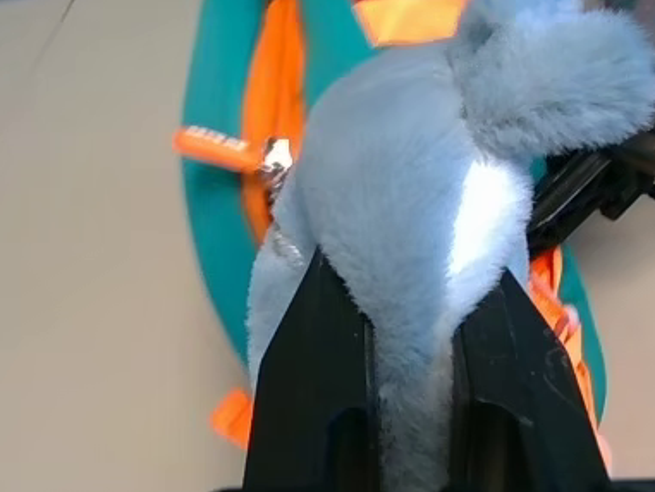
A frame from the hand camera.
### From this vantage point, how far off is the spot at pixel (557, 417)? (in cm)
7.5cm

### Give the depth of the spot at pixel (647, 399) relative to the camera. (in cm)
36.2cm

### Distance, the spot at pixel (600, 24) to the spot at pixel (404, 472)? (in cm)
6.6cm

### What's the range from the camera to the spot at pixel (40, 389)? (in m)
0.447m

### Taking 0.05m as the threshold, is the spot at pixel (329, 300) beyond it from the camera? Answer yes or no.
yes

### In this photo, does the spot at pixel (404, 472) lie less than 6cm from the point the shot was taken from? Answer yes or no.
no

